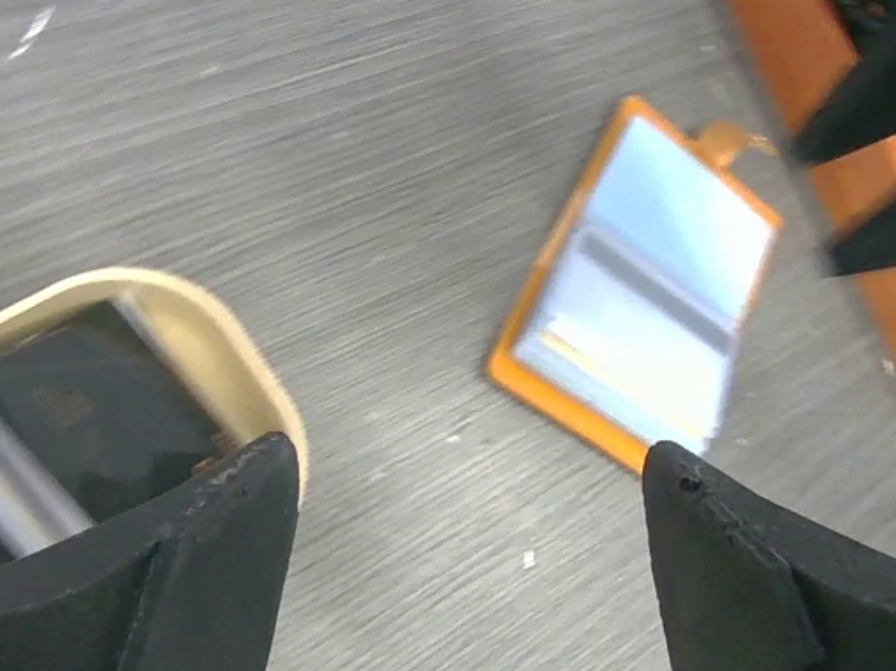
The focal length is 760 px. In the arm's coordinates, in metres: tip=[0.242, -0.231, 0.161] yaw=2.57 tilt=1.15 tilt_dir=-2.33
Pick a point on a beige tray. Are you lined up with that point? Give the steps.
Beige tray: at (213, 356)
Spot straight below the gripper: (321, 495)
Gap right in the picture ≈ -0.043 m
Gap up in the picture ≈ 0.043 m
Picture right, in the arm's axes = (cos(yaw), sin(yaw)) = (cos(2.57), sin(2.57)) = (-0.841, 0.541)
Picture up, in the arm's axes = (-sin(yaw), cos(yaw)) = (-0.541, -0.841)
Move = gap right × picture right + gap up × picture up = -0.043 × (-0.841, 0.541) + 0.043 × (-0.541, -0.841) = (0.013, -0.059) m
Goal = tip + move = (0.242, -0.231) + (0.013, -0.059) = (0.255, -0.290) m
Distance to move = √(0.013² + (-0.059)²) = 0.060 m
Lined up (within 0.02 m)? 0.060 ≥ 0.02, so no
